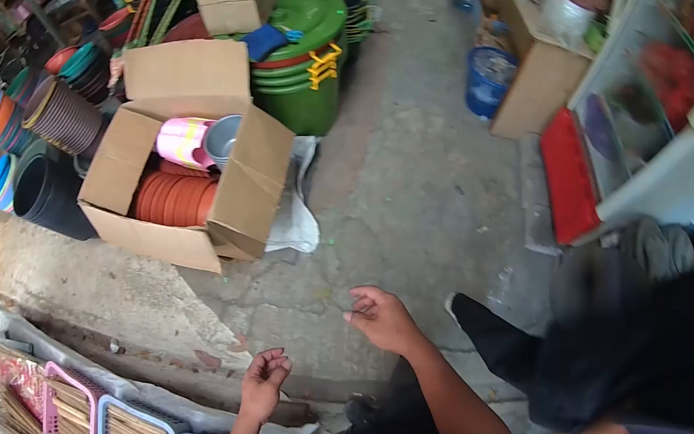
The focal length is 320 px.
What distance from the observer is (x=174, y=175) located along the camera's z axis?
3.904 ft

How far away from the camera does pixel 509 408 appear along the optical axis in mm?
1103

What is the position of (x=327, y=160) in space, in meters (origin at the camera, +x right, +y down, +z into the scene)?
(-0.091, -0.266, 1.498)

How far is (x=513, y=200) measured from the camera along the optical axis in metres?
1.388

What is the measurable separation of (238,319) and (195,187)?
577 mm

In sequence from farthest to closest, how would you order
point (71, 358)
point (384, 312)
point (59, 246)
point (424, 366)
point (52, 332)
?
point (59, 246), point (52, 332), point (71, 358), point (384, 312), point (424, 366)

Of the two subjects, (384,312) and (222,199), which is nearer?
(384,312)

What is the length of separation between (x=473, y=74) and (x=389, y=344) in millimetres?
1452

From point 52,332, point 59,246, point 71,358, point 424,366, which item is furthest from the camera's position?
point 59,246

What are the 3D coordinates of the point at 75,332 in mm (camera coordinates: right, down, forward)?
(-1458, 604, 1199)

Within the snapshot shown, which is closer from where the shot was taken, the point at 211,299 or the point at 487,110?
the point at 211,299

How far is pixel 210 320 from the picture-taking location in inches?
49.59

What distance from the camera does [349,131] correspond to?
1.561 meters

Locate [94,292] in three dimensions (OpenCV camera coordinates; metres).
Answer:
(-1.350, 0.388, 1.303)

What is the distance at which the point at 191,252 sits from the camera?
920 mm

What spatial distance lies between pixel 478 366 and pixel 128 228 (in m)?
1.465

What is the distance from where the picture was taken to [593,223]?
0.956 metres

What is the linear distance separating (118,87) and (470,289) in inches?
74.46

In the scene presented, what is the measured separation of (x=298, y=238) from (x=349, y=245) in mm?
218

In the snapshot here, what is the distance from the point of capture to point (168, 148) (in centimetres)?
110.6

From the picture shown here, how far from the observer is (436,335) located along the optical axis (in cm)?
119.8

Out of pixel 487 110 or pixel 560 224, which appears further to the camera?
pixel 487 110

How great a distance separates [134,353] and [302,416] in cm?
88.2
